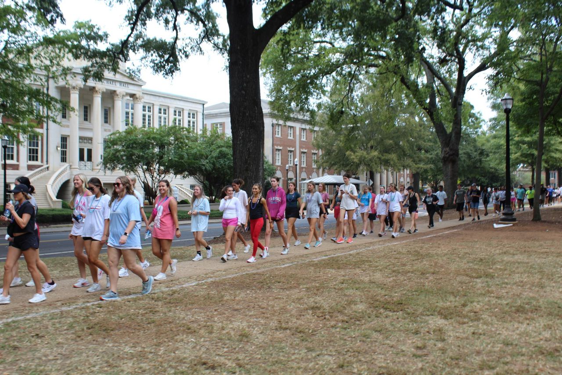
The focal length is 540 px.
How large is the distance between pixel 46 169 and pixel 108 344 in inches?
1601

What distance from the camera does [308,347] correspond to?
5.03m

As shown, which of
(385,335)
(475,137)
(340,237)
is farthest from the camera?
(475,137)

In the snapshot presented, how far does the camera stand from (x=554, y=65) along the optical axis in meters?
20.3

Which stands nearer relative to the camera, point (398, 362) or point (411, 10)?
point (398, 362)

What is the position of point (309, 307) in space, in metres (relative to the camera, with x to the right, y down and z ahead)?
(0.35, 1.48, 6.60)

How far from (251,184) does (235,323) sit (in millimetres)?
10419

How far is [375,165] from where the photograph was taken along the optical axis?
173ft

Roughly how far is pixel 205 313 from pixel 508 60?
709 inches

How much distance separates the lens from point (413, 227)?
1817cm

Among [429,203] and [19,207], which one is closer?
[19,207]

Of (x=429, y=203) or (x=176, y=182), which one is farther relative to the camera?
(x=176, y=182)

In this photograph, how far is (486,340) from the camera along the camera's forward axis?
5.07 m

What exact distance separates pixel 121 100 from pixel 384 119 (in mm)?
27197

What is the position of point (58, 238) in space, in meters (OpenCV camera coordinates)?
(-8.38, 1.92, 20.27)

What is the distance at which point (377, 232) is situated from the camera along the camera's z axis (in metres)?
18.5

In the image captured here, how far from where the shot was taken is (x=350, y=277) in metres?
8.71

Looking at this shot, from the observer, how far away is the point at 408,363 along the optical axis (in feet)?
14.8

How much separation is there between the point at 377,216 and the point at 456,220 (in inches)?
301

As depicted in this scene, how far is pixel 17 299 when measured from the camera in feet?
24.2

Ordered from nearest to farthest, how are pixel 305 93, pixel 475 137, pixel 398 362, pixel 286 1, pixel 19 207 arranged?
1. pixel 398 362
2. pixel 19 207
3. pixel 286 1
4. pixel 305 93
5. pixel 475 137

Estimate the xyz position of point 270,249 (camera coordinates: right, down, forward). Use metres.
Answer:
(-0.27, 1.55, 13.47)

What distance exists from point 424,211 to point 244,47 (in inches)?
1038
